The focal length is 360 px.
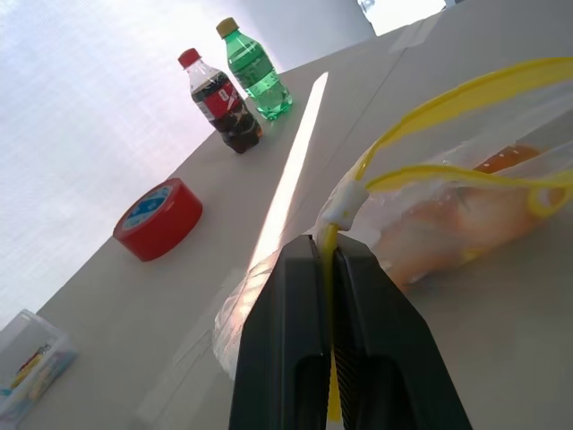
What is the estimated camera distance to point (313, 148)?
42.4 centimetres

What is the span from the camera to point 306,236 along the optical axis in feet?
0.301

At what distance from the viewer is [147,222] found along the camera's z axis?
1.414 ft

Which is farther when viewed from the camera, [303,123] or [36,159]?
[36,159]

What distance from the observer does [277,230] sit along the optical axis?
339 mm

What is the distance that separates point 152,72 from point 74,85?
0.163 metres

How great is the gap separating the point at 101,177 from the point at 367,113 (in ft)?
1.888

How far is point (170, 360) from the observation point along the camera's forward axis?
0.285 m

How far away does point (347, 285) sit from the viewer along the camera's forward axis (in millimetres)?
71

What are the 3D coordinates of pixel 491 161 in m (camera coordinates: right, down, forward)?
(0.108, -0.029, 0.184)

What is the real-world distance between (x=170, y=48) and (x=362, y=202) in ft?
2.783

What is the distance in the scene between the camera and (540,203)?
16.6 centimetres

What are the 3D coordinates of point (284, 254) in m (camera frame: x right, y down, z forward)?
(0.000, 0.008, 0.080)

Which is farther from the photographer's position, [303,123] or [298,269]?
[303,123]

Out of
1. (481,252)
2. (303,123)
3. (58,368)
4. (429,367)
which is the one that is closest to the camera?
(429,367)

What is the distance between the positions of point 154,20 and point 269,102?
0.408 metres

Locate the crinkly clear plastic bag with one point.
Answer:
(430, 224)

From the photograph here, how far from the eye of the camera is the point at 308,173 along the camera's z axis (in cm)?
38.6
